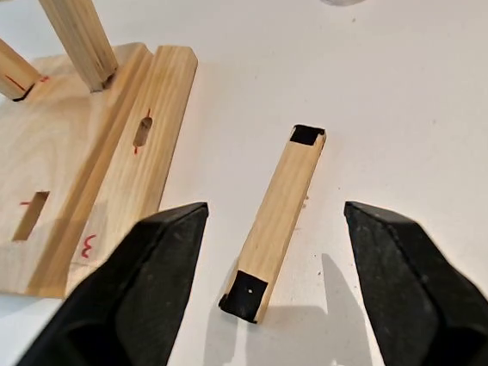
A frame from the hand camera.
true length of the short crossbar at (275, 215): 133 millimeters
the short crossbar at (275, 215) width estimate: 25 millimeters
